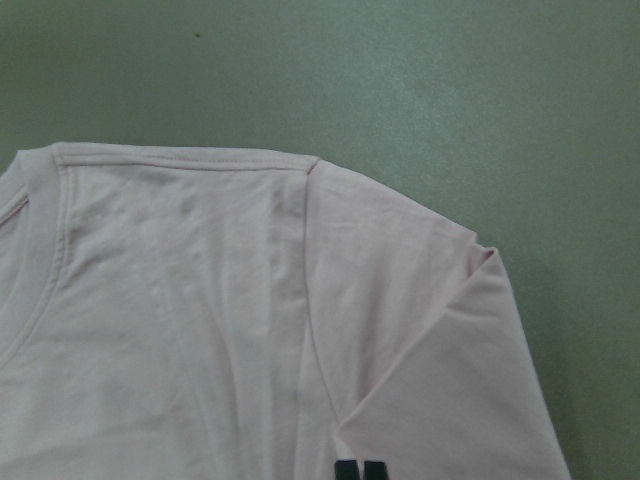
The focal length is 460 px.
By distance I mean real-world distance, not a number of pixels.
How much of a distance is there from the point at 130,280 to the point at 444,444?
0.489 ft

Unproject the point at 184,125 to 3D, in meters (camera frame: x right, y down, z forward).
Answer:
(-0.068, -0.056, 0.228)

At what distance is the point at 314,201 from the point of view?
206 mm

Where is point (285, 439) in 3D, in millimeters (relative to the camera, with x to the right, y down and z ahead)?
(-14, 79, 181)

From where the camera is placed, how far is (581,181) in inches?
7.48

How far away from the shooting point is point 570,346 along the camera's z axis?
0.174 meters

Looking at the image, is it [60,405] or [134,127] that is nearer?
[60,405]

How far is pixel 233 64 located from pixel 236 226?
3.39 inches

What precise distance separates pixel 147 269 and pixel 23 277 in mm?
64

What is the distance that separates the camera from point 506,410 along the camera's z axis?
17.0 cm

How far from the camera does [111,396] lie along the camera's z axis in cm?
19.7

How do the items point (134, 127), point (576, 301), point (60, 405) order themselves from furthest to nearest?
point (134, 127)
point (60, 405)
point (576, 301)

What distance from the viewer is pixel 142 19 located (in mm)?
250

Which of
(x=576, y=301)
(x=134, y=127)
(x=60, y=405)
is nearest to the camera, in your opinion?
(x=576, y=301)

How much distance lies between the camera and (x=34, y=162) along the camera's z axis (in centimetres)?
23.6

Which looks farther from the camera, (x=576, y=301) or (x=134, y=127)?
(x=134, y=127)

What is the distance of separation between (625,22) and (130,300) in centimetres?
25.4

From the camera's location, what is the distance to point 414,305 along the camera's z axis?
0.187m

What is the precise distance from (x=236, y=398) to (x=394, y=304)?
75 millimetres

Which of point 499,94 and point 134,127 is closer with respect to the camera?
point 499,94

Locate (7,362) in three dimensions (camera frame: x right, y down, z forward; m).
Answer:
(-0.143, 0.056, 0.210)

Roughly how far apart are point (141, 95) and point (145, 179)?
0.157 feet

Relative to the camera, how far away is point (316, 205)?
0.673ft
